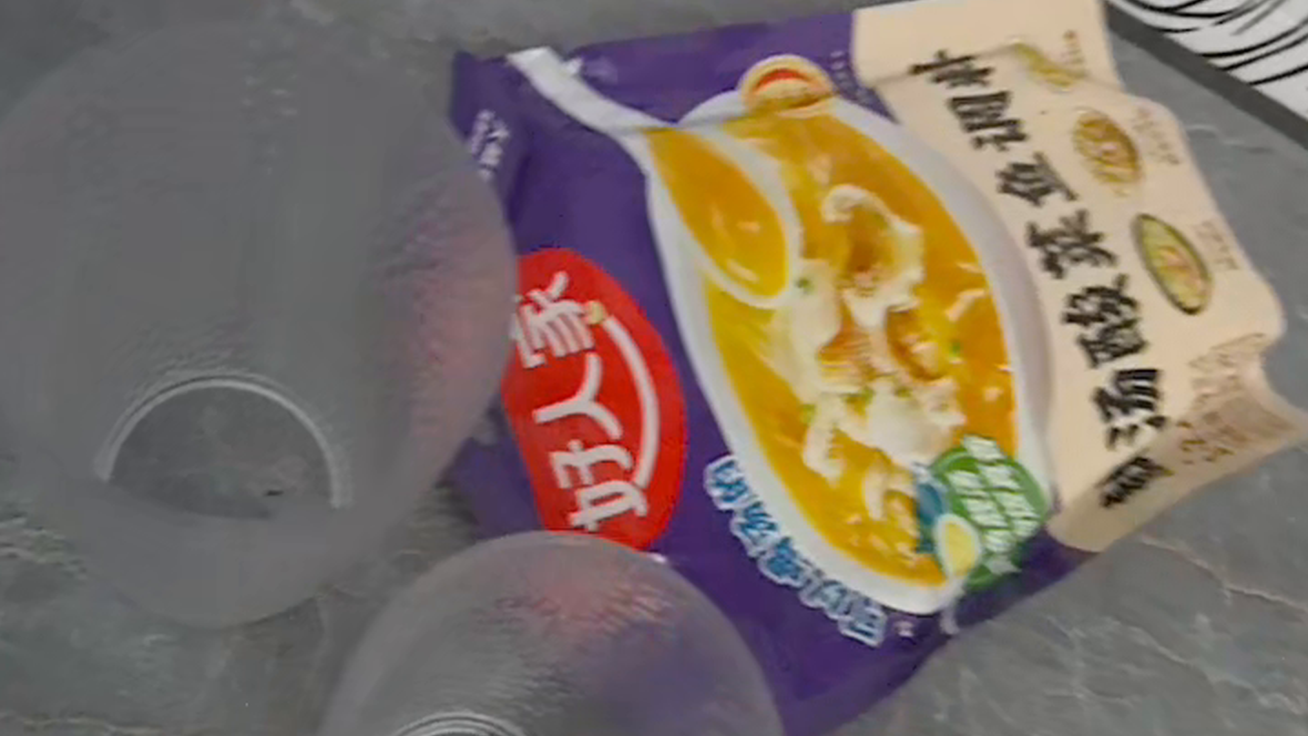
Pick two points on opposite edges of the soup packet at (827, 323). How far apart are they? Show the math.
Actual size ≈ 16.4 cm
Endpoints: (654, 39), (1002, 609)
Apparent size = sqrt((1002 - 654)^2 + (609 - 39)^2) = 668 px
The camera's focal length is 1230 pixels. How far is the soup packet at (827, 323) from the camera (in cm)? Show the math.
Depth = focal length * actual size / apparent size = 1230 * 16.4 / 668 = 30.2 cm
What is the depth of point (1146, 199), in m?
0.34
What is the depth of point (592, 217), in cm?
30.3
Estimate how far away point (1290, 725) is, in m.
0.34
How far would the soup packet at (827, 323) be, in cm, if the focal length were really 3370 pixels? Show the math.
Depth = focal length * actual size / apparent size = 3370 * 16.4 / 668 = 82.7 cm
